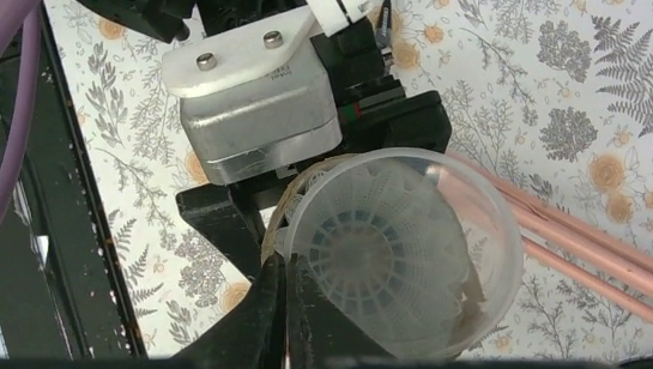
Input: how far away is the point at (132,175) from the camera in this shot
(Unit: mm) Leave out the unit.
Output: 524
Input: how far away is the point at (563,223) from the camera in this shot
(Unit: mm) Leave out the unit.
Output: 490
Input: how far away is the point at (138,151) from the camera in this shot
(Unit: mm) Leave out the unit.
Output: 526
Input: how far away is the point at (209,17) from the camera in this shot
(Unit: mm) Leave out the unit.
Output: 237
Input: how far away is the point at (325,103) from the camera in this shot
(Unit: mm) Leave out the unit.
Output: 143
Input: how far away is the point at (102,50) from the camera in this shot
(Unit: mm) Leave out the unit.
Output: 527
